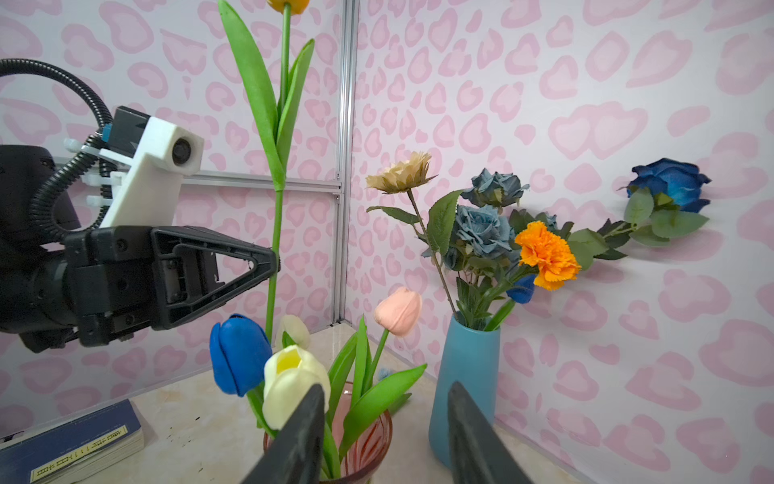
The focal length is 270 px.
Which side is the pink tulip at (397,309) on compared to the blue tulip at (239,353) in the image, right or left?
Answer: right
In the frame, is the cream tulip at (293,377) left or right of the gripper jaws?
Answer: left
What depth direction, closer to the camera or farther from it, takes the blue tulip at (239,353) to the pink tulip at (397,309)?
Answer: farther
